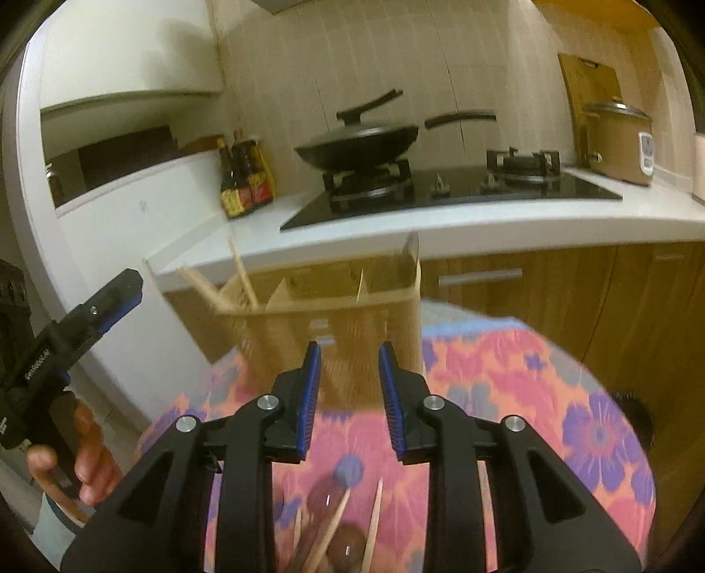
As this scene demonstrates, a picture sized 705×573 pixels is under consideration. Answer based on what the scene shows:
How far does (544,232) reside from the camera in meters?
0.326

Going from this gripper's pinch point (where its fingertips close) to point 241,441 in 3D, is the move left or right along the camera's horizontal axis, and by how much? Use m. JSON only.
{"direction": "left", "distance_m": 0.030}

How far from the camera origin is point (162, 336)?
0.547m

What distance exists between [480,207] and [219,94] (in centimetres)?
103.0

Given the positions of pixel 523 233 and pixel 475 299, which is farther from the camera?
pixel 475 299

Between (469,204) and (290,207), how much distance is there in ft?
1.574

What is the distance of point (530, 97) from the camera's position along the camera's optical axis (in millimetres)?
607

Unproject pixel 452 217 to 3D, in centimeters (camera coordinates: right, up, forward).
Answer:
(15.2, 10.4, 37.7)

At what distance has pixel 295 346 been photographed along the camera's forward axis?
226 millimetres

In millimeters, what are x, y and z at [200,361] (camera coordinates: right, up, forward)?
(-427, -211, 664)

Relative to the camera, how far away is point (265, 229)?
0.562 m

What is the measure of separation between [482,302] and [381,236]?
20.8 centimetres

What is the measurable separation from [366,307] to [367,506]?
174 mm

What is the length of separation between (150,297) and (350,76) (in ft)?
2.949

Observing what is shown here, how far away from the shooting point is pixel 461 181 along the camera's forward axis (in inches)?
21.44

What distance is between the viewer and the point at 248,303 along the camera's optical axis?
0.276 meters

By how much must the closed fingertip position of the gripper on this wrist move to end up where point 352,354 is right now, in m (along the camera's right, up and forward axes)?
(0.000, -0.020, 0.092)

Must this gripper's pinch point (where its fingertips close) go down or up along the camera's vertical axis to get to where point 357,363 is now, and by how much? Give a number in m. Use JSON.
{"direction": "down", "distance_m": 0.030}

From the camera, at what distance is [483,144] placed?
29.69 inches

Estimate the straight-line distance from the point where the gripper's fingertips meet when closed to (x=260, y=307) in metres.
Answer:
0.108

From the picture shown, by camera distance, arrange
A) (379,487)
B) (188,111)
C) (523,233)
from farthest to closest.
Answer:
1. (188,111)
2. (523,233)
3. (379,487)

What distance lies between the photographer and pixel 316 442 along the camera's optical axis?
9.54 inches

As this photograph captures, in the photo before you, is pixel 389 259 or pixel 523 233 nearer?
pixel 389 259

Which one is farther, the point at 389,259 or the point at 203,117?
the point at 203,117

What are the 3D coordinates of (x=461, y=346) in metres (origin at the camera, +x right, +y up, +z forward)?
(0.135, -0.073, 0.307)

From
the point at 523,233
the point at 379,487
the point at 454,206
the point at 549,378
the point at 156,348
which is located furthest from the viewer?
the point at 156,348

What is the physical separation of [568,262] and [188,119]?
52.98 inches
